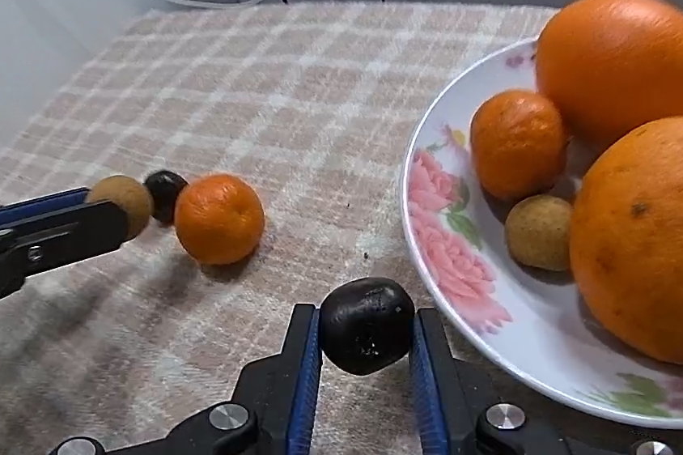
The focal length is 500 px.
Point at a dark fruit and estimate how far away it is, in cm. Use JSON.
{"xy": [366, 323], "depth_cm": 11.2}
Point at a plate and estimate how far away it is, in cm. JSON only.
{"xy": [441, 242], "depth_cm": 15.4}
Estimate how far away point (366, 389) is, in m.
0.154
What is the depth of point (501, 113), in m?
0.158
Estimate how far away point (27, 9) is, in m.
0.353
